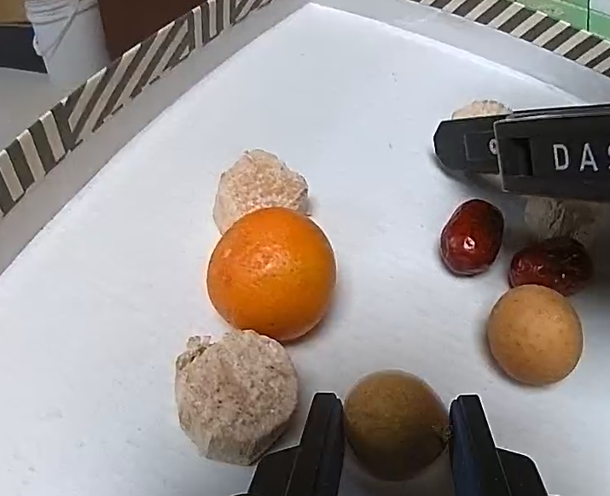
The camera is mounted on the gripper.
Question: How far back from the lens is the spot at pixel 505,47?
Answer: 244 mm.

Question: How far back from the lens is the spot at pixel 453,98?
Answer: The camera is 225 mm from the spot at pixel 453,98.

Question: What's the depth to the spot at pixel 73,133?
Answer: 164 mm or so.

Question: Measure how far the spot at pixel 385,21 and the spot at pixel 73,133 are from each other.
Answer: Straight line: 178 mm.

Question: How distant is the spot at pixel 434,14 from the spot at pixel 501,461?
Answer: About 235 mm apart.

